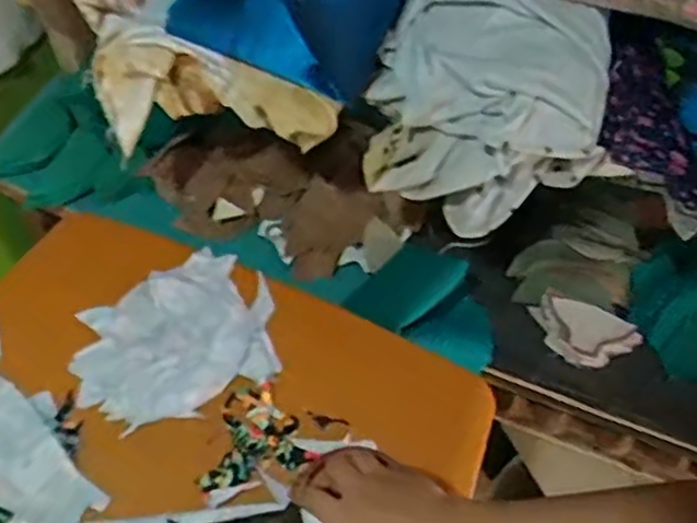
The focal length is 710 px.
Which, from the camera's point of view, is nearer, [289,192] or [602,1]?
[602,1]

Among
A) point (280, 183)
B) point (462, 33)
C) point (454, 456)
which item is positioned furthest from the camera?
point (280, 183)

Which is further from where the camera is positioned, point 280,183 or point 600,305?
point 280,183

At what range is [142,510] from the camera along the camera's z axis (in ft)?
1.901

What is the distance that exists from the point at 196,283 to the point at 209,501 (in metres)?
0.206

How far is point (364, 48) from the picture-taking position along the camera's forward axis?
0.566 metres

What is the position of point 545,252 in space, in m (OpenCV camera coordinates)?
(0.217, -0.011, 0.777)

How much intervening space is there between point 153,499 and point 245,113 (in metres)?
0.332

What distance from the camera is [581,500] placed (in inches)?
17.75

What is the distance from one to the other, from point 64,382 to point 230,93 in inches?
11.54

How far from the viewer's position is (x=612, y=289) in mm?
778

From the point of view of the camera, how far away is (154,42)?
0.609 metres

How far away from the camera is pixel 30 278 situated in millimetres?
673

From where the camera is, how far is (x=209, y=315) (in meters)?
0.659

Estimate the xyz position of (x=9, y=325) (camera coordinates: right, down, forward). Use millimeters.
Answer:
(-305, 57, 648)

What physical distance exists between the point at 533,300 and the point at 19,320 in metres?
0.528

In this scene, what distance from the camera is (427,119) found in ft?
1.902

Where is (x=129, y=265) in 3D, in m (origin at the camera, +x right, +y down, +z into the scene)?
(-0.217, 0.003, 0.710)

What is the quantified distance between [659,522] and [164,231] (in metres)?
0.634

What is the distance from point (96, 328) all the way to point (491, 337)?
0.402 metres

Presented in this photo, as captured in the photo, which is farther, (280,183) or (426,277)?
(280,183)

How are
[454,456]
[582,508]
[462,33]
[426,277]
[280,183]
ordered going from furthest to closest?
[280,183], [426,277], [454,456], [462,33], [582,508]

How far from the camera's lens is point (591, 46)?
0.555 meters
